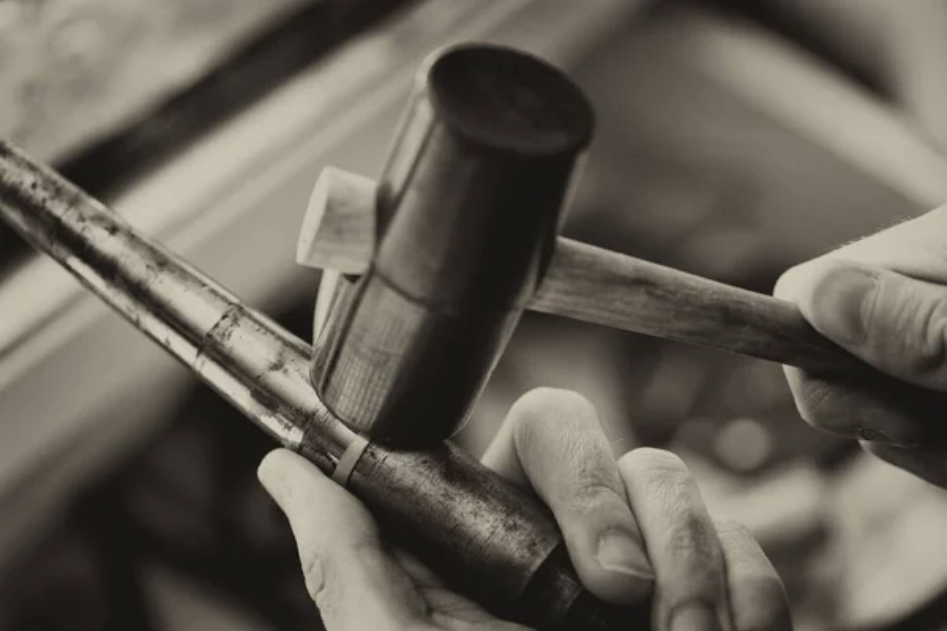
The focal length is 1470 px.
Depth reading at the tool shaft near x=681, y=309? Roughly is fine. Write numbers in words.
Thirty-eight centimetres.
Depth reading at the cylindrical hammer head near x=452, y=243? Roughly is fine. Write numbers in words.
Thirty-four centimetres.
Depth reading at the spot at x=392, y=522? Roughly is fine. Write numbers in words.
Forty centimetres.
